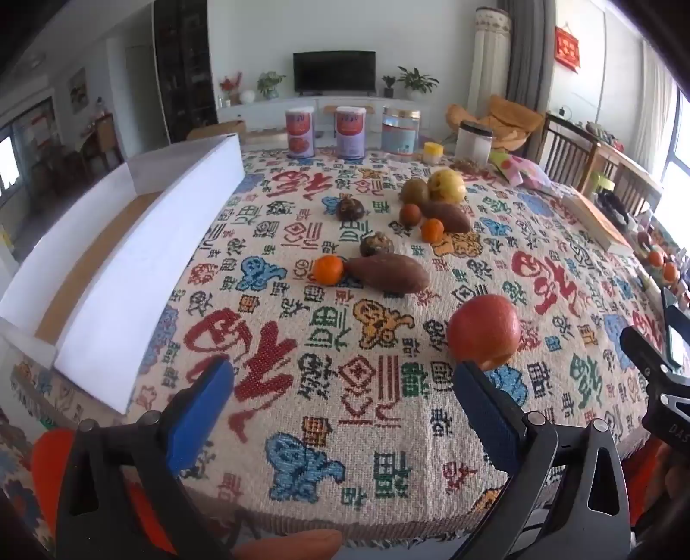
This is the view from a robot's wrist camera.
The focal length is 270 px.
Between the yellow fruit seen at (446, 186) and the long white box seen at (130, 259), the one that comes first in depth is the long white box.
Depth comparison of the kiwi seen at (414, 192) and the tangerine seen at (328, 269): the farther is the kiwi.
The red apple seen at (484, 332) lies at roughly 17.9 centimetres from the camera.
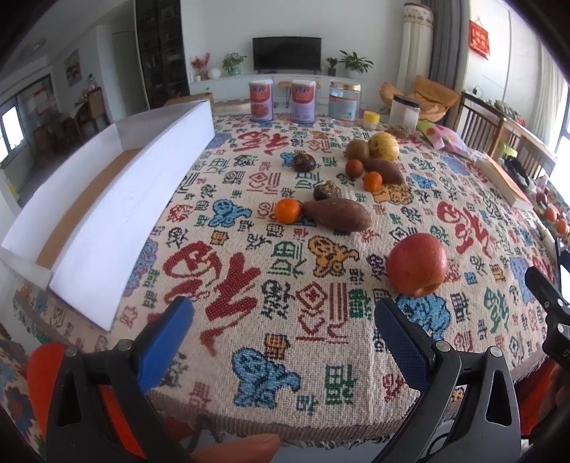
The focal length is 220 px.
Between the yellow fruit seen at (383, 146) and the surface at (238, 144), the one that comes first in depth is the yellow fruit seen at (383, 146).
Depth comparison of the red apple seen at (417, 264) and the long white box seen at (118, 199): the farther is the long white box.
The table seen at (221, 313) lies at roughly 20.0 centimetres from the camera.
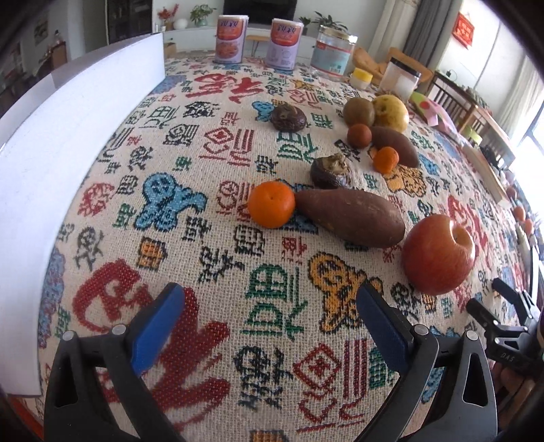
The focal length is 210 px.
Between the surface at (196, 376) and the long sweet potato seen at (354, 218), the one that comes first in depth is the surface at (196, 376).
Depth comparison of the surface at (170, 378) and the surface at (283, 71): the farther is the surface at (283, 71).
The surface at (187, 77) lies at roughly 28.9 centimetres from the camera.
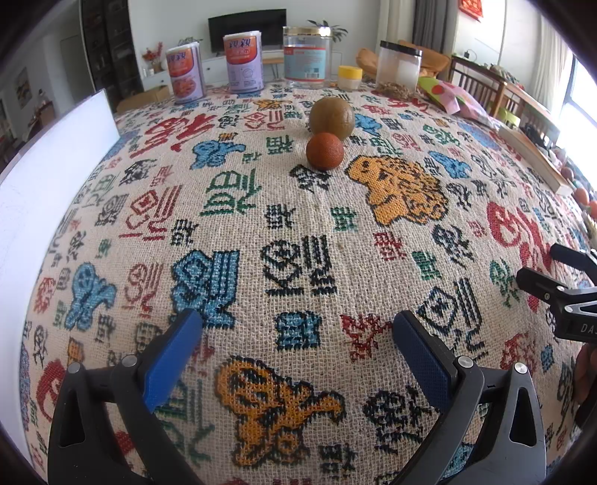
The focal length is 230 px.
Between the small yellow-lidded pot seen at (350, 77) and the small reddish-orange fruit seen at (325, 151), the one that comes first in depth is the small reddish-orange fruit.
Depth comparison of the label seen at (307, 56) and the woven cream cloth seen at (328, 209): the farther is the label.
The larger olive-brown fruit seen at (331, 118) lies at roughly 19.1 centimetres from the camera.
